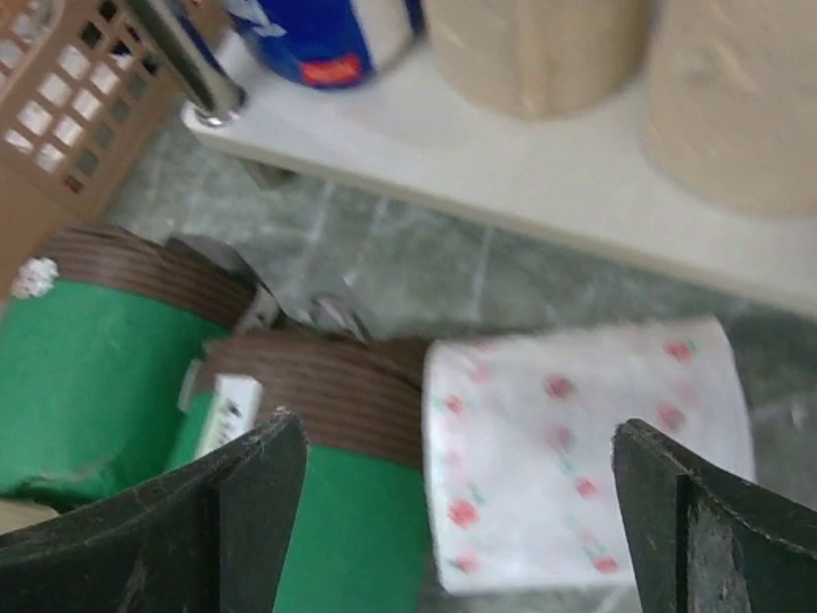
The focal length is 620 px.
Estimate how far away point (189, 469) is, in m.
0.104
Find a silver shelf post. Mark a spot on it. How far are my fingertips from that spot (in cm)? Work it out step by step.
Where the fingertips would meet: pixel (470, 425), depth ≈ 14.9 cm
Silver shelf post: pixel (190, 54), depth ≈ 30.1 cm
Forward = object depth − fingertip depth = 30.1 − 14.9 = 15.2 cm
Right of the fingertips ≈ -14.1 cm
Down from the fingertips ≈ -16.5 cm
Total distance = √(forward² + right² + down²) = √(15.2² + (-14.1)² + (-16.5)²) = 26.5 cm
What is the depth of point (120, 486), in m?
0.253
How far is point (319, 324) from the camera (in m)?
0.330
